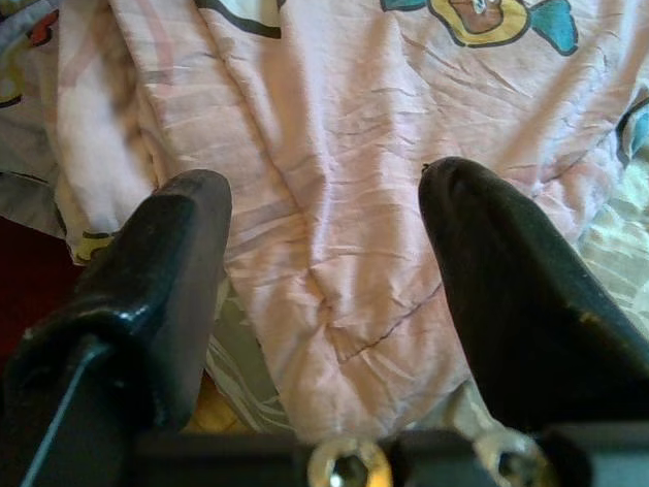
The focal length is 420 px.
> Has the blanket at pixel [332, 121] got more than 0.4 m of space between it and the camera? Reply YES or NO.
NO
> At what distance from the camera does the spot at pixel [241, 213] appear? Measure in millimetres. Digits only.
183
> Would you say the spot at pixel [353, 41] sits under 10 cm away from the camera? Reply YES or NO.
NO
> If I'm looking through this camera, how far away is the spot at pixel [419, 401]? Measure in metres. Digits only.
0.169
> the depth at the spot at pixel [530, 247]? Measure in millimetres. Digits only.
61
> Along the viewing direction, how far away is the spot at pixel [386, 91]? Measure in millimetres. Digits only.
202
